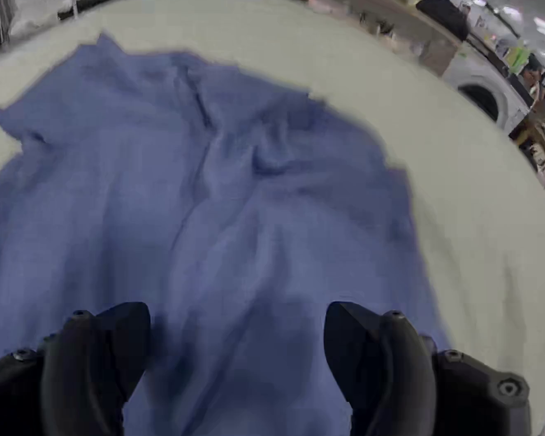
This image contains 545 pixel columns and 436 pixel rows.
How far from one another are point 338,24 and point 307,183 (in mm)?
544

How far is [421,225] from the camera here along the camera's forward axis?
177 millimetres

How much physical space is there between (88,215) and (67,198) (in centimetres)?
2.3

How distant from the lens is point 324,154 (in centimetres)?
17.7

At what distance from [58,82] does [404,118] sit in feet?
1.322

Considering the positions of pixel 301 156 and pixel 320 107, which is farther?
pixel 320 107

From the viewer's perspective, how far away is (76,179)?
11.7 cm

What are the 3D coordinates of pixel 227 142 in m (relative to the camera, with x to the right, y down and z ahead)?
(-0.031, -0.054, 0.157)

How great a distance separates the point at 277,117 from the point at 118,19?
1.033 ft

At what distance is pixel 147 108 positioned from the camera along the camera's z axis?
0.154 meters

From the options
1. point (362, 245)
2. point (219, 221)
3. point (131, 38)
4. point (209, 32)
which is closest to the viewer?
point (219, 221)

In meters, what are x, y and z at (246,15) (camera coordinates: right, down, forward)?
(-0.030, -0.336, 0.292)

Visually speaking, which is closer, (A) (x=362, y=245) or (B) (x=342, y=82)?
(A) (x=362, y=245)

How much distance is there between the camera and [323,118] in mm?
199

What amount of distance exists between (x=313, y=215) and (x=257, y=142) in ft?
0.215

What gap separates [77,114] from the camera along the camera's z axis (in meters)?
0.133

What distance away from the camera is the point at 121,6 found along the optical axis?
0.234m

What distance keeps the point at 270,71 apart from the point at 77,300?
256 millimetres

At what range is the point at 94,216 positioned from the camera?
0.368 feet

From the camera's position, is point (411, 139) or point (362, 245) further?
point (411, 139)

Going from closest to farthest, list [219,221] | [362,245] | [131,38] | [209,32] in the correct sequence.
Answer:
1. [219,221]
2. [362,245]
3. [131,38]
4. [209,32]

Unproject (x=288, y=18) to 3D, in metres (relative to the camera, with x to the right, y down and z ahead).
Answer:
(0.048, -0.381, 0.343)

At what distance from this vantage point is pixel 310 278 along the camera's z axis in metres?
0.133
